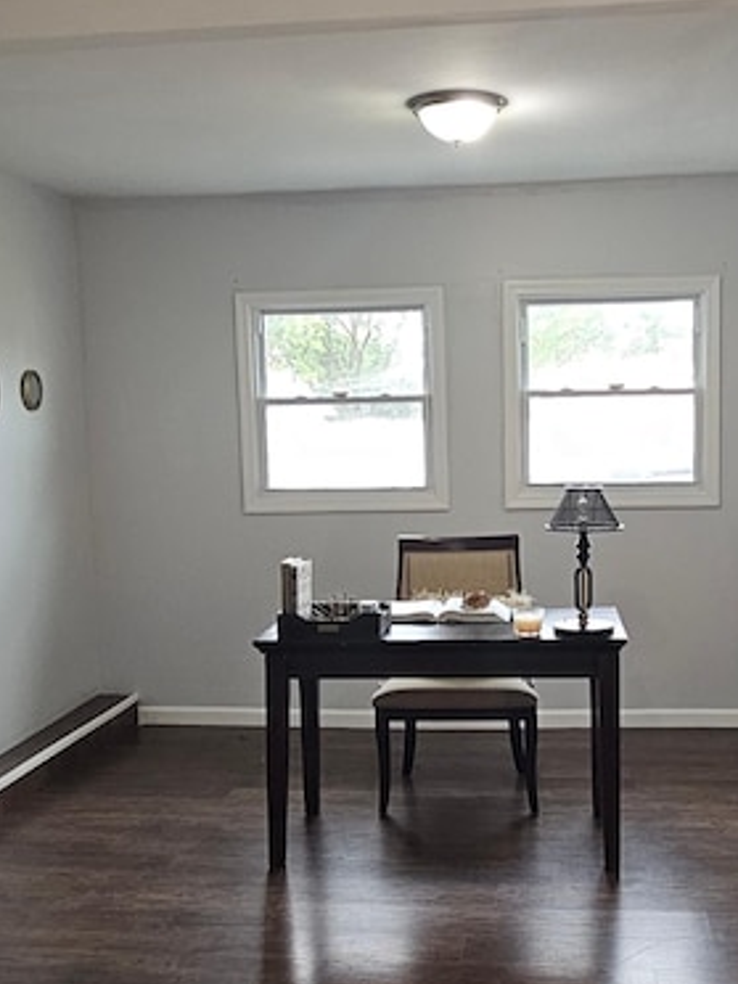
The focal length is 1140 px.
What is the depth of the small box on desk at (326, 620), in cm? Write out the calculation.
Edges: (276, 622), (390, 622)
True size ≈ 34.9 cm
Size in the image = 390 − 276 = 114 px
Depth = focal length × true size / size in the image = 1140 × 34.9 / 114 = 349.0 cm
